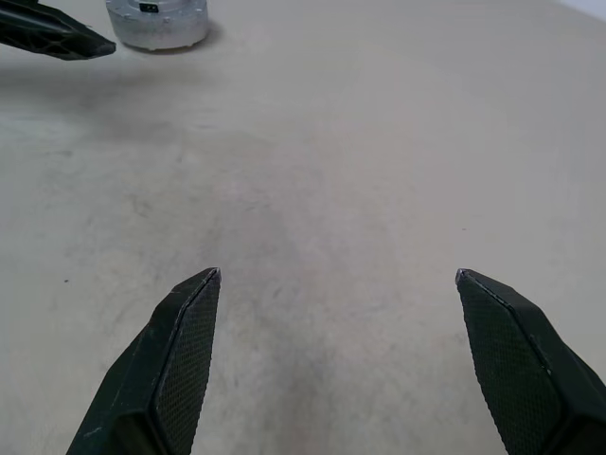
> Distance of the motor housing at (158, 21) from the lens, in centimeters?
Roughly 30.2 centimeters.
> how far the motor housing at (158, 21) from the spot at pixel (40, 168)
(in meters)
Roughly 0.159 meters.
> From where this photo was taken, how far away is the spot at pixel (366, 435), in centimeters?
Roughly 13.5 centimeters.
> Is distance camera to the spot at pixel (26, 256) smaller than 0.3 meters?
Yes.
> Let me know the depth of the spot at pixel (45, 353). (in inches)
Roughly 5.8 inches.
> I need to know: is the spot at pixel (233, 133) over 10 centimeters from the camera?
Yes.
